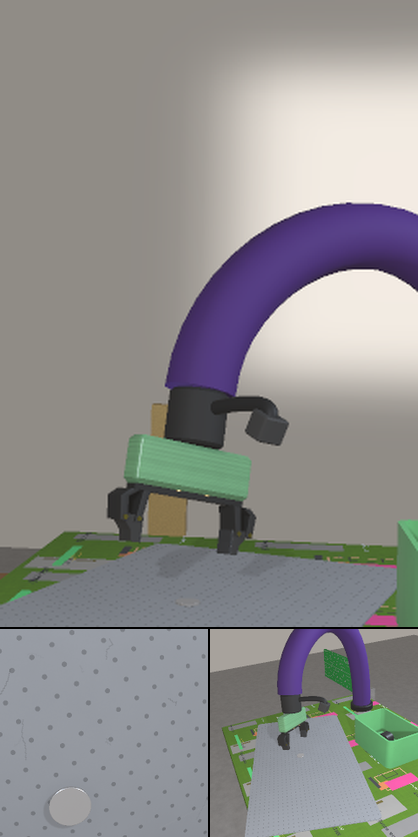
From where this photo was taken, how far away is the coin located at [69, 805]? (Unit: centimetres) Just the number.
16.5

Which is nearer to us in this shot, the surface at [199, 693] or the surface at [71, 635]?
surface at [71, 635]

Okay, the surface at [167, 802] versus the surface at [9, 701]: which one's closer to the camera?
surface at [9, 701]

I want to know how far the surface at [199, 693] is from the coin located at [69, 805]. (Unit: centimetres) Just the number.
9.4

